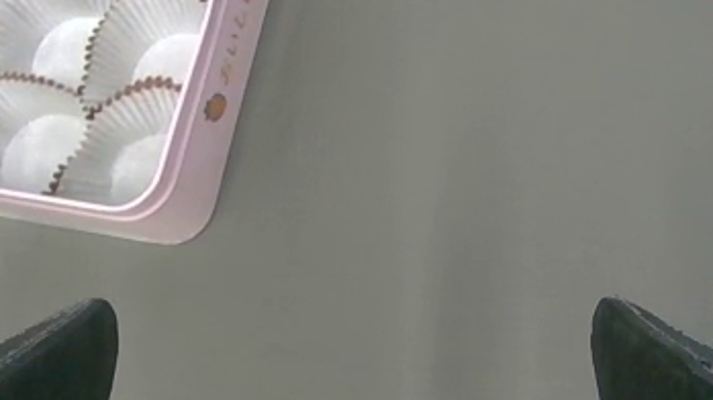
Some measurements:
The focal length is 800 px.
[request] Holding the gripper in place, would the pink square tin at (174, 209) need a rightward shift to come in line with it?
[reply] yes
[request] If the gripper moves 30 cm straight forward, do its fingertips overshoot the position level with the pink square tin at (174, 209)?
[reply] yes
